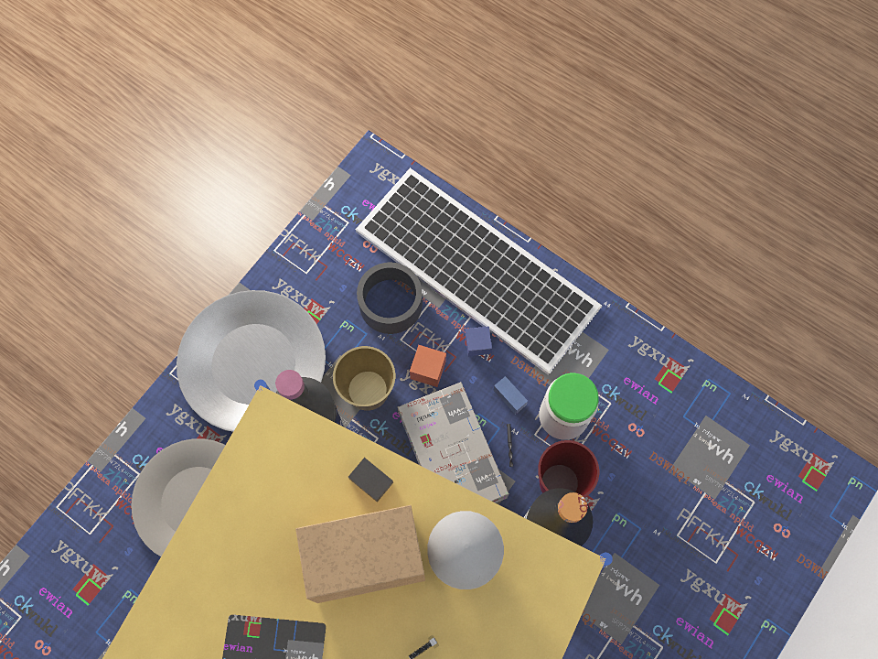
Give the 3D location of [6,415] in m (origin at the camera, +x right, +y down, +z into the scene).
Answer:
(-0.932, 0.184, 2.141)

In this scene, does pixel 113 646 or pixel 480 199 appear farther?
pixel 480 199

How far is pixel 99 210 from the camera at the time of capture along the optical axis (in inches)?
90.21

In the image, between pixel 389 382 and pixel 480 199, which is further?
pixel 480 199

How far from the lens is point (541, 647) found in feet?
2.83

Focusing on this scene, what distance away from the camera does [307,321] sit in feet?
4.67

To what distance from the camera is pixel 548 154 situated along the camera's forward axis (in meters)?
2.34

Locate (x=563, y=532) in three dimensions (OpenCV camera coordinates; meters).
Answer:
(0.142, 0.230, 1.127)

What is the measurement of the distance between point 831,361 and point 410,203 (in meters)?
1.17

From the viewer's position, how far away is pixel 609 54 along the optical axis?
95.37 inches

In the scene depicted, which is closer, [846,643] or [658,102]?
[846,643]

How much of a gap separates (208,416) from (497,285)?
0.45 m

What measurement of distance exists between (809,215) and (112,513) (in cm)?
168.1

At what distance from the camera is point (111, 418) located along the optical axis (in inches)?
84.21

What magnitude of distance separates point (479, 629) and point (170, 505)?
0.64 m

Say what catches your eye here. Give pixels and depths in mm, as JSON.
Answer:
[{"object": "jar", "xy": [569, 405], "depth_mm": 1293}]

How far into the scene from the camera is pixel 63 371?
2172 millimetres

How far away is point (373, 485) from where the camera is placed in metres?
0.89
